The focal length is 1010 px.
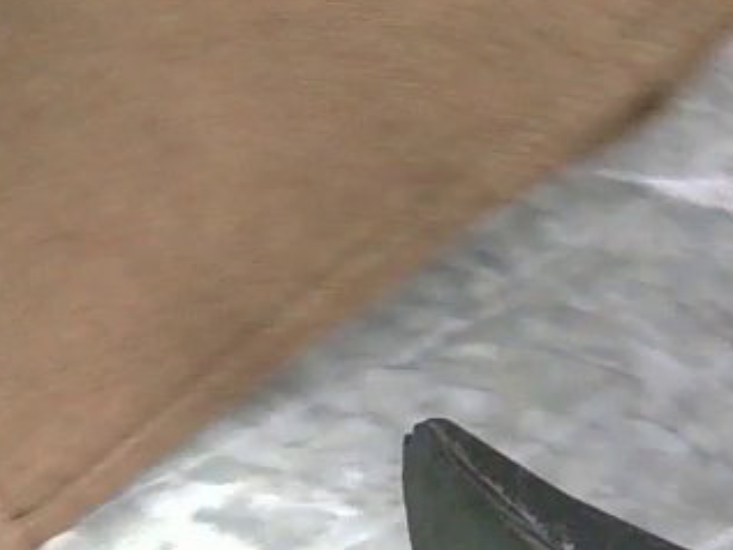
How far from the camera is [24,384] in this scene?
0.767ft

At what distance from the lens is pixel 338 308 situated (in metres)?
0.244

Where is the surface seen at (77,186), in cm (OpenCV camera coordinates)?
(-7.1, -2.2, 23.8)

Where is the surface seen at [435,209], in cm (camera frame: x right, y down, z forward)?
(1.5, -1.5, 24.6)

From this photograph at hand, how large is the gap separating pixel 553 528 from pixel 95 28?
18.2cm

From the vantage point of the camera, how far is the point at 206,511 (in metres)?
0.242

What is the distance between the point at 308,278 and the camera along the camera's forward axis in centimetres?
24.3

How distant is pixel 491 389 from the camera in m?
0.249

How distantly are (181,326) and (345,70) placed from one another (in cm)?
7.3

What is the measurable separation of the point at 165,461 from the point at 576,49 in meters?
0.139

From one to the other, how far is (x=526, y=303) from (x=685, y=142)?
0.173ft

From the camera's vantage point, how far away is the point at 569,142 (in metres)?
0.250

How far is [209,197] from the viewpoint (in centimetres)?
24.1

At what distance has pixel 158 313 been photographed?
24.0cm

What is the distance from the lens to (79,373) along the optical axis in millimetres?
237

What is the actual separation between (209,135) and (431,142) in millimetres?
53

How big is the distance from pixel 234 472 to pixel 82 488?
3.8 cm

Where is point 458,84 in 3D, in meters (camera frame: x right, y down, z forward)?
(0.021, -0.045, 0.246)
